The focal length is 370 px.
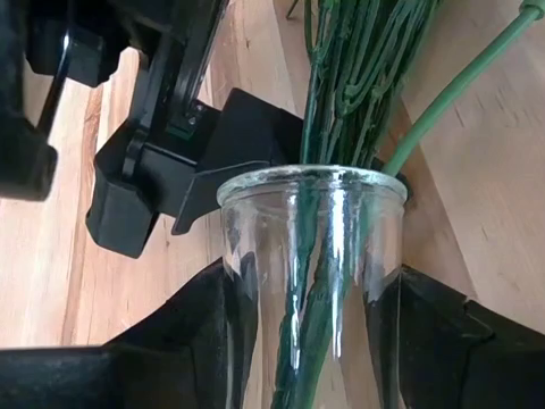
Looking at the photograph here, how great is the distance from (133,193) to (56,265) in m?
0.124

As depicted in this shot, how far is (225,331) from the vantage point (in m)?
0.081

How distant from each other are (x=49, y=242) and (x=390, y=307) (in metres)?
0.200

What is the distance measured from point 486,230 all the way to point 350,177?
0.060 meters

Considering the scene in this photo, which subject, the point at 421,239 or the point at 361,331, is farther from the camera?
the point at 421,239

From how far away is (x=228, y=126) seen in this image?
119 millimetres

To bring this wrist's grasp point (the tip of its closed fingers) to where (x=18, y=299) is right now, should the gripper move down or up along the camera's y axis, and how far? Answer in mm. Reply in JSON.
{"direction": "down", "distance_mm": 34}

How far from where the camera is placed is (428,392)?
0.240 ft

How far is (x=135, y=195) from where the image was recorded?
0.112m

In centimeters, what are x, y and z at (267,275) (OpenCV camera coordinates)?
(-0.1, 1.6, 8.1)

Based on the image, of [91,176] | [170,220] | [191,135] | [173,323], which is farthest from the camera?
[91,176]

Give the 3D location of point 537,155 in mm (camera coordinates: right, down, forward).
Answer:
(83, -15, 113)

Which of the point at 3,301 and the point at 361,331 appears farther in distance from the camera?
the point at 3,301

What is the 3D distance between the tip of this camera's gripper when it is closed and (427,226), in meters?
0.042

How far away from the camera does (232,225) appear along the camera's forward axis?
89 mm

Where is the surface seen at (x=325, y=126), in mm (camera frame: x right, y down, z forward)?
(16, -23, 111)

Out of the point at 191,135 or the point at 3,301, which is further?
the point at 3,301

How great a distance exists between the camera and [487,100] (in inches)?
4.97

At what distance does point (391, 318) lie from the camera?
0.085 metres

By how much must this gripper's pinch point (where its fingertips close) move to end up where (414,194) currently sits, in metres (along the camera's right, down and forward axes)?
(0.037, -0.022, 0.017)

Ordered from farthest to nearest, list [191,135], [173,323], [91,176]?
[91,176] → [191,135] → [173,323]

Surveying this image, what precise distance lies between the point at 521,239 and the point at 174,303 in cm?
9.9

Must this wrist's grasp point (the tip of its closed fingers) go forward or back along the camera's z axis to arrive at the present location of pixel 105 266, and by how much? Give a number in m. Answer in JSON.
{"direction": "forward", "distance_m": 0.075}

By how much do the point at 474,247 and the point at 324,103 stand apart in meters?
0.064

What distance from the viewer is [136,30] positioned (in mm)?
94

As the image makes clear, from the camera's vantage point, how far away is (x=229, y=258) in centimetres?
9.0
